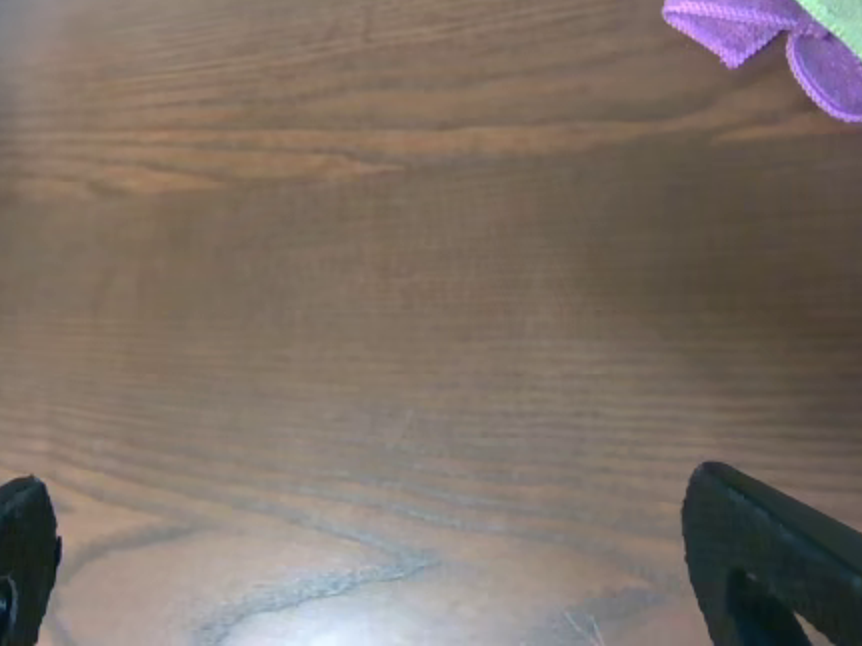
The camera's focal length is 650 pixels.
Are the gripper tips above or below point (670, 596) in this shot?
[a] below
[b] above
b
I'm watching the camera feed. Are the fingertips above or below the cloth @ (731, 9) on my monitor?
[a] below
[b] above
a
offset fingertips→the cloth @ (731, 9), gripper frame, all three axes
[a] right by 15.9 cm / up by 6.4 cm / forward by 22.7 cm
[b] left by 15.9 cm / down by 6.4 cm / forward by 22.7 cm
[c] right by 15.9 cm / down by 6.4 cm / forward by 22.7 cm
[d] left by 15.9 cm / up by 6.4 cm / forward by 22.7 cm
a
